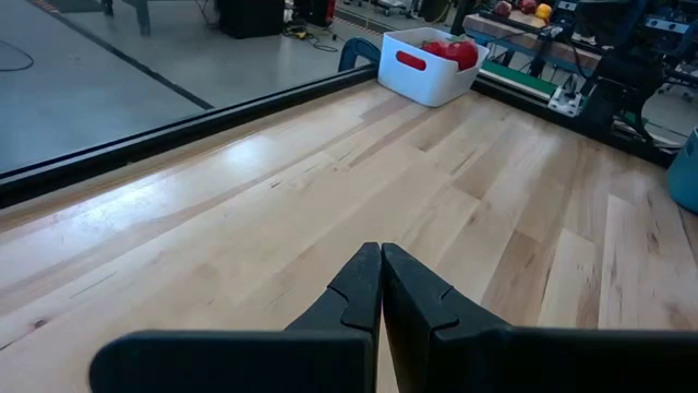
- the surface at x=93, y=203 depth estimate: 279 millimetres
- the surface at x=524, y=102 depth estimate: 671 millimetres
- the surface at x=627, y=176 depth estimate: 530 millimetres
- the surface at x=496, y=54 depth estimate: 1616 millimetres
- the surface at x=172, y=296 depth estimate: 231 millimetres
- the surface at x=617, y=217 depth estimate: 427 millimetres
